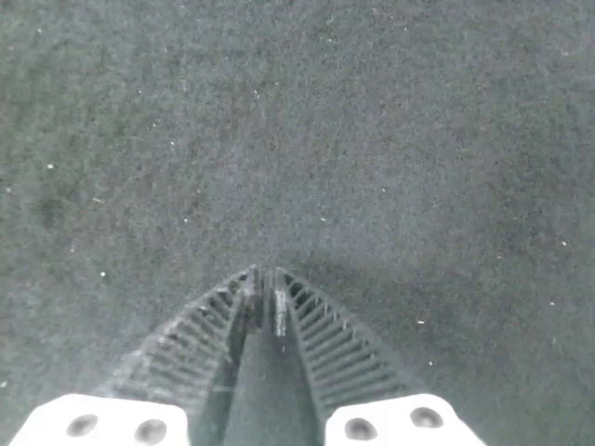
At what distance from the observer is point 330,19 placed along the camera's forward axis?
15.0cm

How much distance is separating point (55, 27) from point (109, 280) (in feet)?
0.28

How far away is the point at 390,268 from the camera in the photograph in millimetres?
145

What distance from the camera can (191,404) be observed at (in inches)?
3.24

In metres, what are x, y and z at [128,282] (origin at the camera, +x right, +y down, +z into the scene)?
(-0.053, 0.020, 0.137)

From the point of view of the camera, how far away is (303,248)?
0.14 meters

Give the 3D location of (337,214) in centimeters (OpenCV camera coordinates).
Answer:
(1.6, -0.2, 14.5)

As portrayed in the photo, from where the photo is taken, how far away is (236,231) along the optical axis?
14.1 centimetres

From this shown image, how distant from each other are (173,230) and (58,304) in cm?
4.2

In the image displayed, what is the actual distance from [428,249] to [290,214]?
0.163ft

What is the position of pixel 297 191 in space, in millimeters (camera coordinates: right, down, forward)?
(2, -10, 144)

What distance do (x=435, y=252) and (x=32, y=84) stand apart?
0.481 feet

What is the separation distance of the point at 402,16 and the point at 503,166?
6.5cm

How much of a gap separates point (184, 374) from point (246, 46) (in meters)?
0.11

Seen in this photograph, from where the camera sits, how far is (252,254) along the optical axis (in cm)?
14.1

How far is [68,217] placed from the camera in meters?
0.14

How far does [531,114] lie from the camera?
154 millimetres

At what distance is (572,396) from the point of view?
148mm
